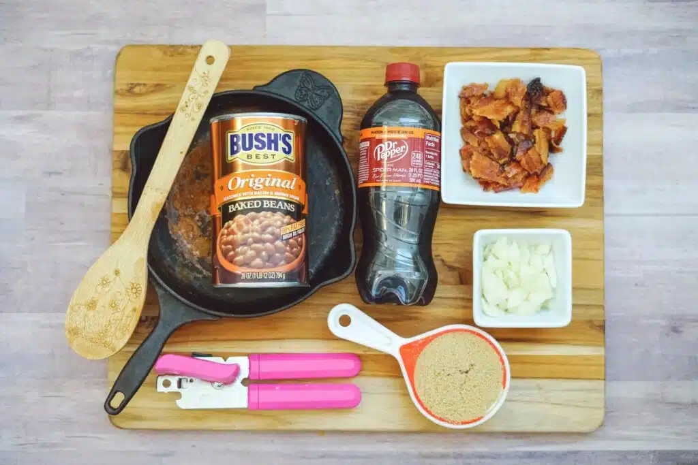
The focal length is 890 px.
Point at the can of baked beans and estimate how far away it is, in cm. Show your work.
Pixel: (259, 201)
Edge pixels: (258, 113), (260, 286)
Span in pixels = sqrt((260 - 258)^2 + (286 - 113)^2) = 173 px
True span ≈ 15.4 cm
Depth = focal length * true span / span in pixels = 890 * 15.4 / 173 = 79.2 cm
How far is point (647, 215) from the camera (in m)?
0.890
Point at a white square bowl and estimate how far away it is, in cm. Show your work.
Pixel: (561, 163)
Edge pixels: (442, 114), (585, 158)
Span in pixels = sqrt((585 - 442)^2 + (158 - 114)^2) = 150 px
True span ≈ 14.3 cm
Depth = focal length * true span / span in pixels = 890 * 14.3 / 150 = 84.8 cm
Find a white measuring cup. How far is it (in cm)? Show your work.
Pixel: (410, 353)
Edge pixels: (330, 313), (503, 401)
Span in pixels = sqrt((503 - 330)^2 + (401 - 313)^2) = 194 px
True span ≈ 18.3 cm
Depth = focal length * true span / span in pixels = 890 * 18.3 / 194 = 84.0 cm
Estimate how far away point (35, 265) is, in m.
0.882
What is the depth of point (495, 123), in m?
0.849
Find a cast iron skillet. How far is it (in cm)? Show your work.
Pixel: (322, 220)
Edge pixels: (107, 410), (339, 94)
Span in pixels = sqrt((339 - 107)^2 + (410 - 94)^2) = 392 px
True span ≈ 37.5 cm
Depth = focal length * true span / span in pixels = 890 * 37.5 / 392 = 85.1 cm
